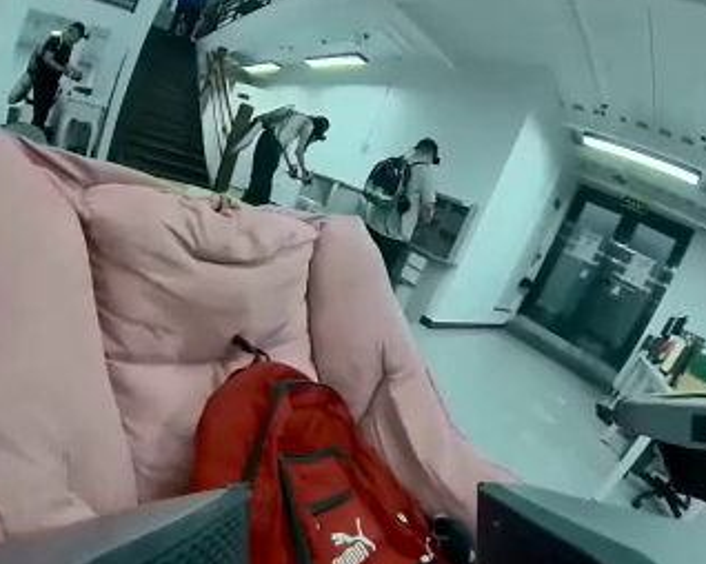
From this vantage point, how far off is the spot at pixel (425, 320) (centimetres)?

Approximately 348 cm

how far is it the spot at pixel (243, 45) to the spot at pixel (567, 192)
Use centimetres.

Approximately 580 cm

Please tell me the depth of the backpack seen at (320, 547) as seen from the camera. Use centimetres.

Approximately 30 cm

